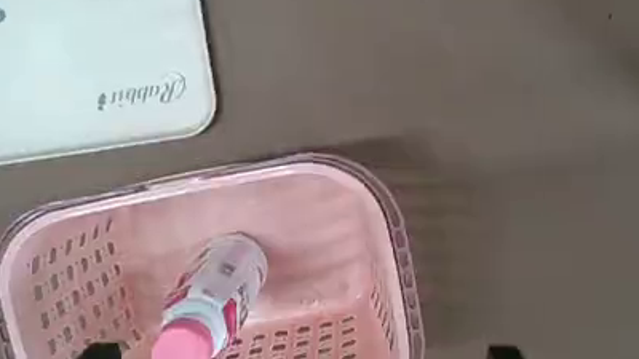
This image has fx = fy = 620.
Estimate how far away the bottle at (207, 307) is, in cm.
46.3
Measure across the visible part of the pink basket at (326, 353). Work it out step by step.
Physical span: about 29.7 cm
Opposite edges: (4, 344), (413, 273)
Span in pixels = sqrt((413 - 4)^2 + (344 - 273)^2) = 415 px
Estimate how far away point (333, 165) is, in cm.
42.3
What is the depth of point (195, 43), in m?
0.581
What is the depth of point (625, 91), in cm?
58.6
